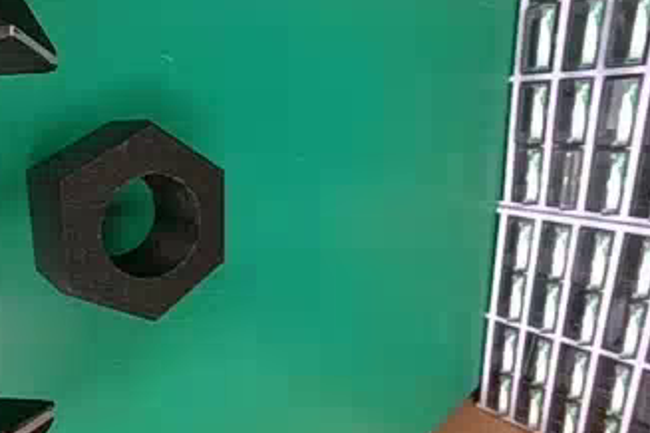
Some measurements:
### Confirm or deny: the black hexagonal nut is wider than 5 in. (yes/no)
no

